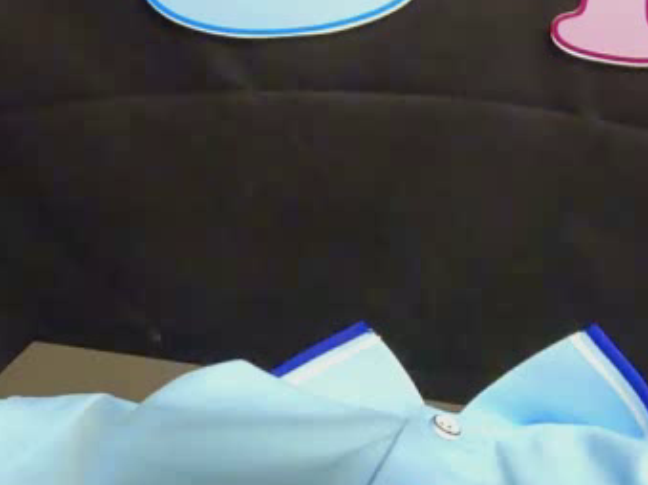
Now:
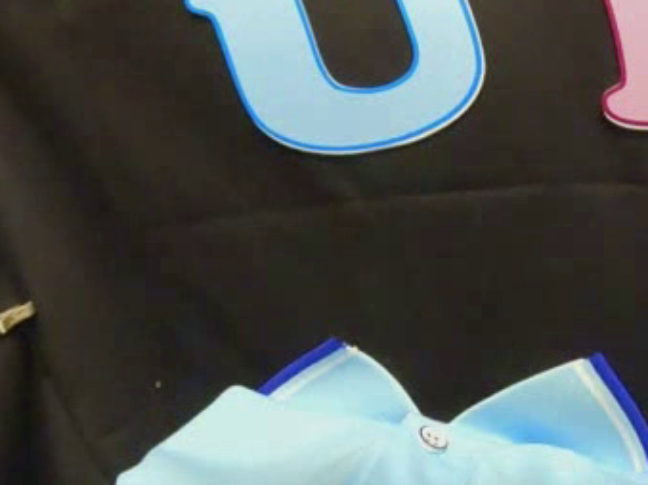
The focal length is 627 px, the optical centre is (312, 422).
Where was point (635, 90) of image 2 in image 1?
[591, 20]
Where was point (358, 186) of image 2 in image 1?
[252, 74]
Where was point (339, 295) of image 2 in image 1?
[208, 196]
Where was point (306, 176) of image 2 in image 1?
[193, 59]
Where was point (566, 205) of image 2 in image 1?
[486, 123]
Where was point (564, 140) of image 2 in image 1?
[500, 58]
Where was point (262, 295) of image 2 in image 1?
[110, 194]
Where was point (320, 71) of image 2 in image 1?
out of view
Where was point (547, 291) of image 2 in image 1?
[445, 213]
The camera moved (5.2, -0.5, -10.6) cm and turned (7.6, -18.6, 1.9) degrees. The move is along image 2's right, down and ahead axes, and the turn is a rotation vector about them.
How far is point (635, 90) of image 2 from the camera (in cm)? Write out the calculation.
In image 1: (591, 20)
Lens distortion: too large to triangulate
Depth by eye ≈ 46.7 cm
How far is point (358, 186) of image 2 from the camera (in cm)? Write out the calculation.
In image 1: (252, 74)
Lens distortion: too large to triangulate
Depth by eye ≈ 65.4 cm
